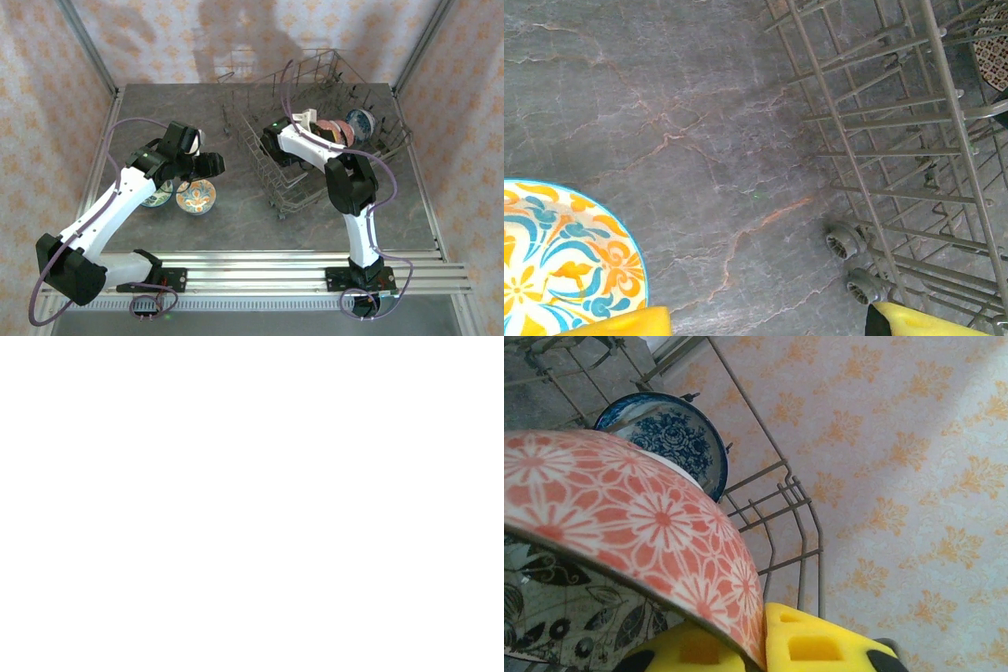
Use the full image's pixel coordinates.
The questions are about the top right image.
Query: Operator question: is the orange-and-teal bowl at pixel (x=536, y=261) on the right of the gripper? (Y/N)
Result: N
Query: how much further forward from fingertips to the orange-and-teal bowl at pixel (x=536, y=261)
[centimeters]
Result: Approximately 9.5 cm
